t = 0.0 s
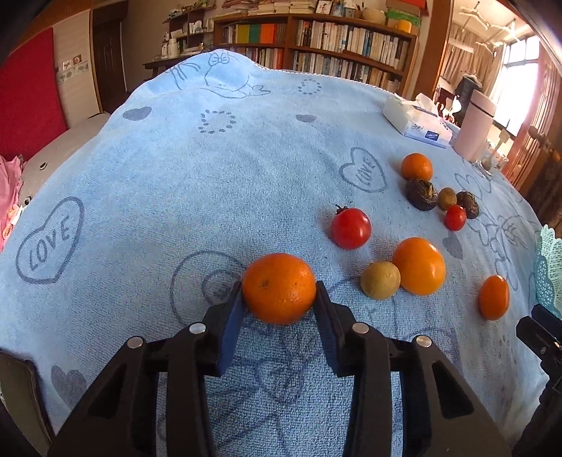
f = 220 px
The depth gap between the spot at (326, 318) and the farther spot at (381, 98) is 29 centimetres.
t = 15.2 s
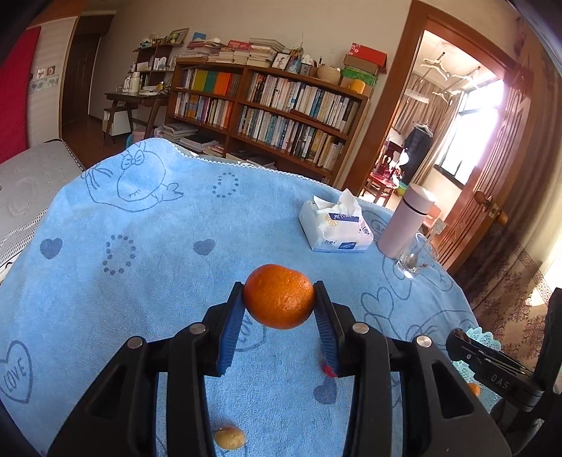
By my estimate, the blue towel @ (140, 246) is 25 centimetres from the camera.
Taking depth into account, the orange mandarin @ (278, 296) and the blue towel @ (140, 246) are 24 centimetres apart.
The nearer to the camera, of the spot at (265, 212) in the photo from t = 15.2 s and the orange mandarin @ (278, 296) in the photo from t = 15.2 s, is the orange mandarin @ (278, 296) in the photo from t = 15.2 s.
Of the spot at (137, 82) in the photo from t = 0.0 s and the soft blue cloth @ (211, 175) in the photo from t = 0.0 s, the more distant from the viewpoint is the spot at (137, 82) in the photo from t = 0.0 s.
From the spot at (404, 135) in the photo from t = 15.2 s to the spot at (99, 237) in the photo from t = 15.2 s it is 531 centimetres.
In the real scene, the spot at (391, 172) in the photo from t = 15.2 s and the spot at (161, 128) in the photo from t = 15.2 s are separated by 305 centimetres, point to point.
